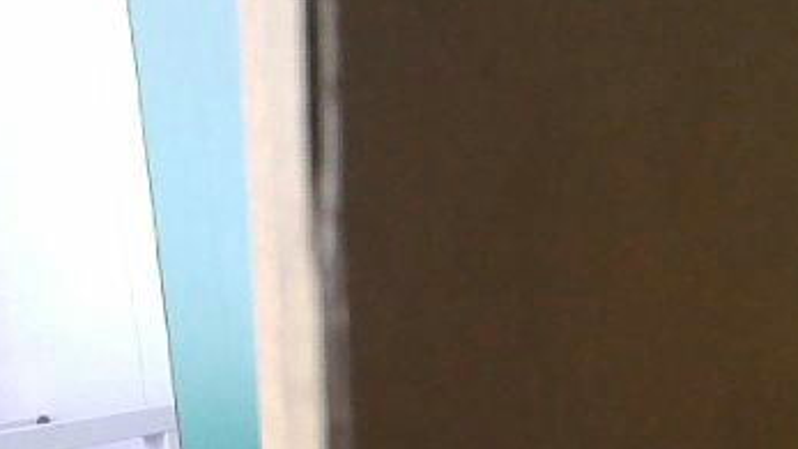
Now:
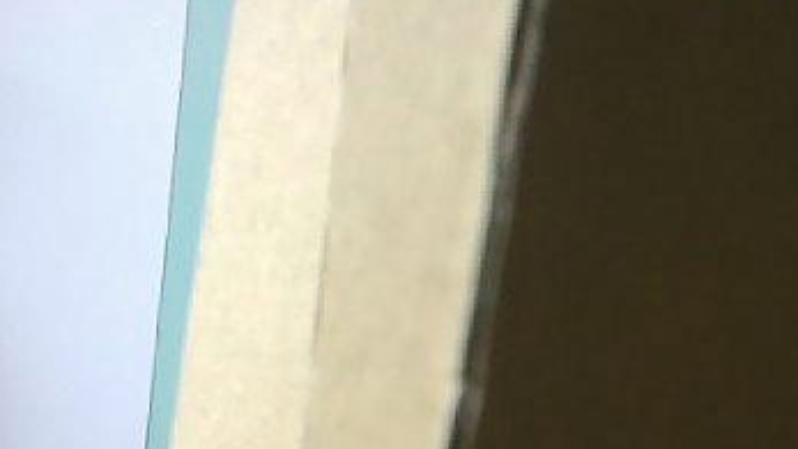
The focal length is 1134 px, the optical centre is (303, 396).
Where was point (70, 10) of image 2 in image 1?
out of view
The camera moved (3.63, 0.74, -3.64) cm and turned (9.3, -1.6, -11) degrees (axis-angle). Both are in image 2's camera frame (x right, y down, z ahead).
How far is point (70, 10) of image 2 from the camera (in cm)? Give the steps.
In image 1: out of view, so can't triangulate
Depth ≈ 285.2 cm
